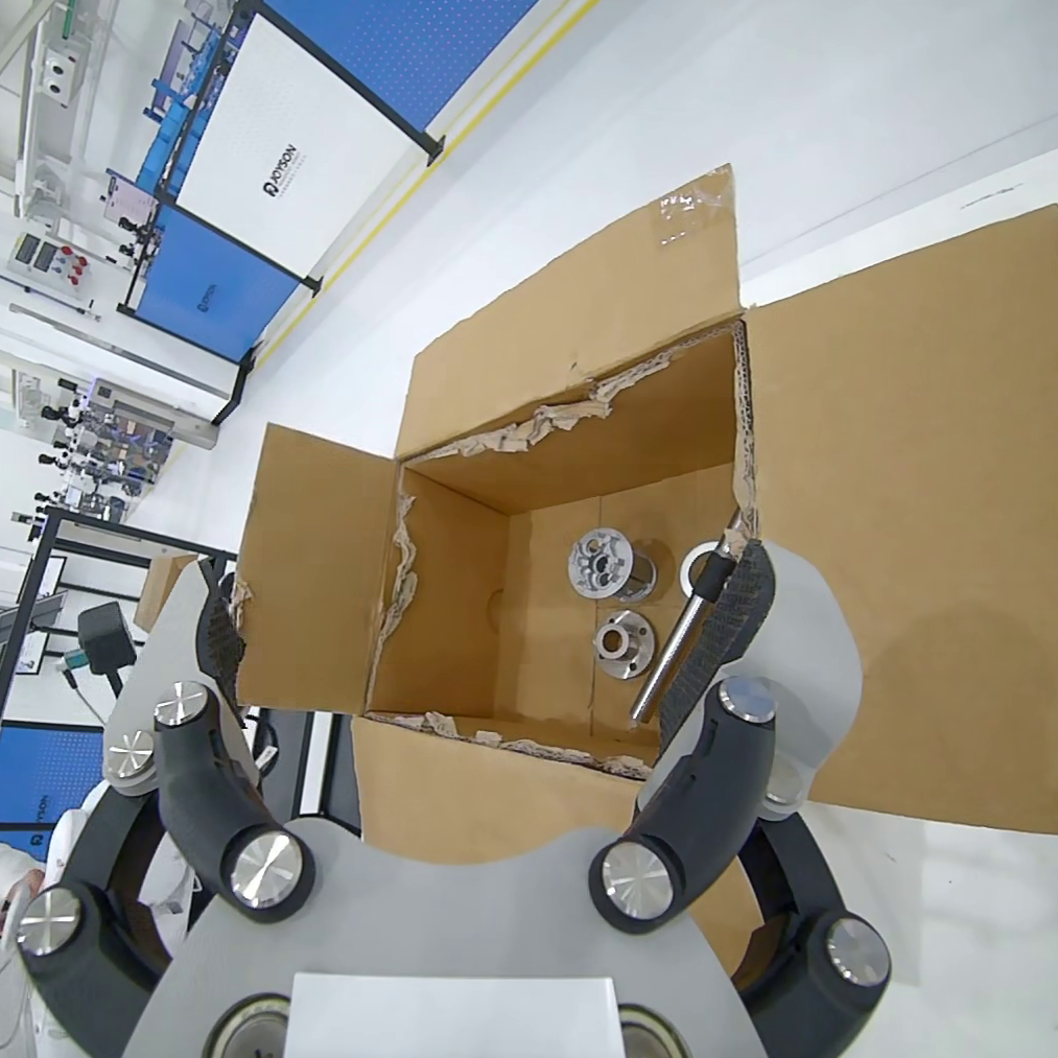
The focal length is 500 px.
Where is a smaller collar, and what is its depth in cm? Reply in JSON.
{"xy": [625, 642], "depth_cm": 40.2}
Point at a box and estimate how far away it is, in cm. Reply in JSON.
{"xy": [446, 580], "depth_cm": 48.5}
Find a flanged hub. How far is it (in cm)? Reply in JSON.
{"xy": [605, 563], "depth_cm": 39.8}
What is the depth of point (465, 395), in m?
0.42
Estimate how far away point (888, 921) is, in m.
0.25
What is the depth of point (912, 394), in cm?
18.5
